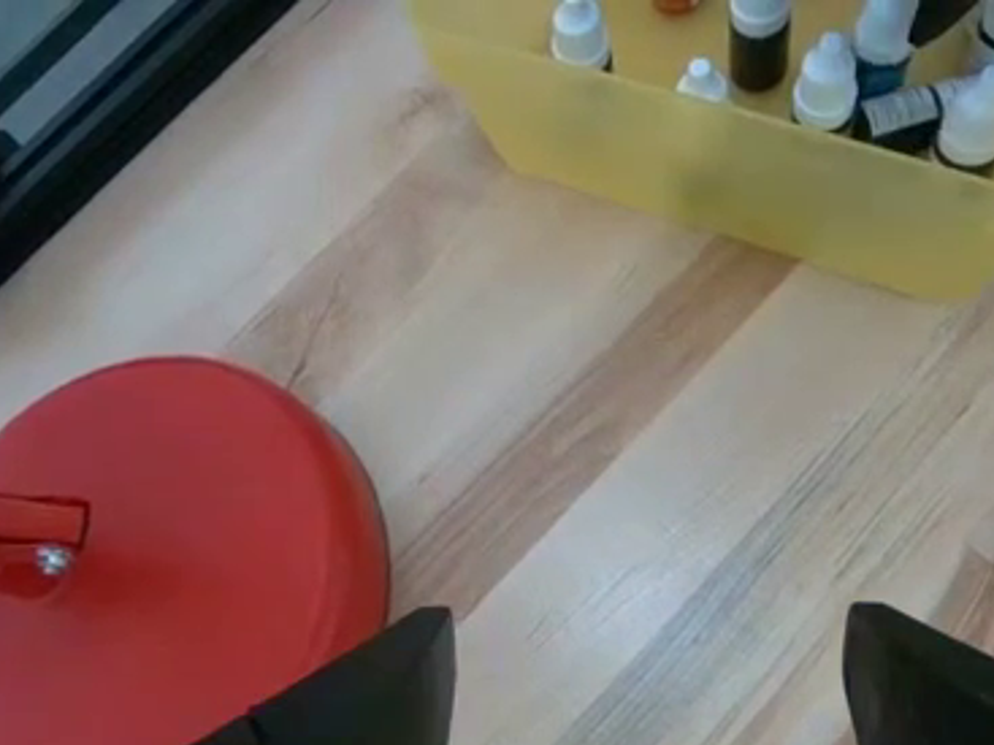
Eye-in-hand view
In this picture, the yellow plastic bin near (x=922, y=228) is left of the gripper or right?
Right
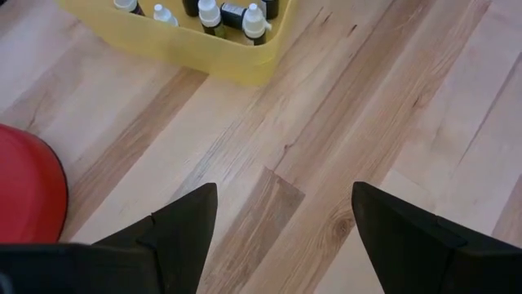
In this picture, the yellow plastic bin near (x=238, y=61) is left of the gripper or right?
Left
